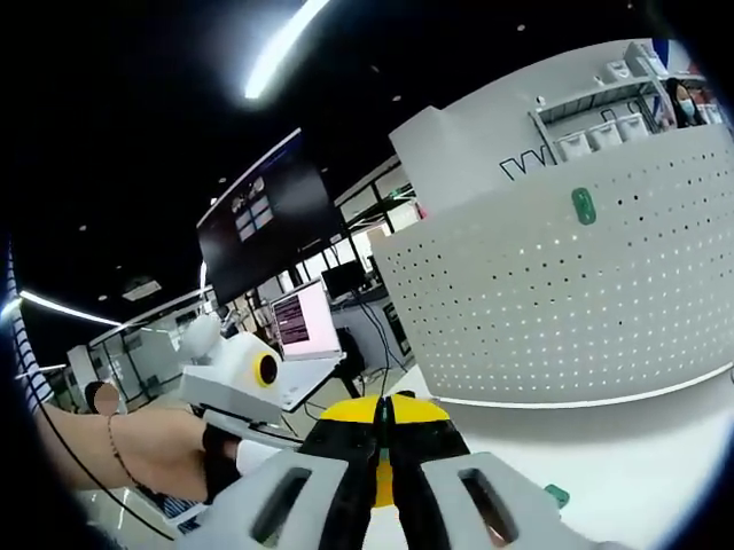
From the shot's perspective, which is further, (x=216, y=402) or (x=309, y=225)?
(x=309, y=225)

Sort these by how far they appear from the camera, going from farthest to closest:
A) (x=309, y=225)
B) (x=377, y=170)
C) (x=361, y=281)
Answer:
(x=377, y=170), (x=361, y=281), (x=309, y=225)

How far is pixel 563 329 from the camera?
10.55 inches

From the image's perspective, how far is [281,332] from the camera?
0.863 metres

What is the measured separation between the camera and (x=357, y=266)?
124.87 inches

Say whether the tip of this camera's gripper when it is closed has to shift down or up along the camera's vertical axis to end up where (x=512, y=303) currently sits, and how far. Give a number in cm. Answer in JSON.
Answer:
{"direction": "up", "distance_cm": 2.4}

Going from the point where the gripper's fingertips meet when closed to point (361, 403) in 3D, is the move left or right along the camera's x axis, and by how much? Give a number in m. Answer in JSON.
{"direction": "left", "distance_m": 0.020}

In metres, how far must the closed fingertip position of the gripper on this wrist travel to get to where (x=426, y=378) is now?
0.412

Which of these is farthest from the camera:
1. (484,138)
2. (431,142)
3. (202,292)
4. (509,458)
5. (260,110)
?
(202,292)

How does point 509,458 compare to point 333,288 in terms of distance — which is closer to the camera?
point 509,458

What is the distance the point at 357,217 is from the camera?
15.113ft

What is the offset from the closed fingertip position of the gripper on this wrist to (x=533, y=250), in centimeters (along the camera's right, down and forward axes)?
(18.7, -9.6, 14.3)

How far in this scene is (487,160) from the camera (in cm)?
227.9

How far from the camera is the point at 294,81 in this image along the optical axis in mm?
1471

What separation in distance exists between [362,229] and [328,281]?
198.5 centimetres

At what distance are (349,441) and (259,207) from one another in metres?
0.723

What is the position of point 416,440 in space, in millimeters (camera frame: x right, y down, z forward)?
(11, 51, 66)

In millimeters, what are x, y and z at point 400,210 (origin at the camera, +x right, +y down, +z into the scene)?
(322, -1206, 3966)

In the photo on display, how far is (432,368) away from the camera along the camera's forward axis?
18.59 inches

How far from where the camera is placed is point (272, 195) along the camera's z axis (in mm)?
613

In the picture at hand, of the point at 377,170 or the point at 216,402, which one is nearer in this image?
the point at 216,402

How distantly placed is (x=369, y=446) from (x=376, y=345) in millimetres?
2573

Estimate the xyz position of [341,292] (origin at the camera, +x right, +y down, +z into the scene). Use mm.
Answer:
(-513, 140, 3053)

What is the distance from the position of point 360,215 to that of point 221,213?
398.3 centimetres

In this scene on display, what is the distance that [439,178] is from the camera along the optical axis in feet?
8.592

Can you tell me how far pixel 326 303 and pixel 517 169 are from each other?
2.529 m

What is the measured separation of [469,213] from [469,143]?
2634 mm
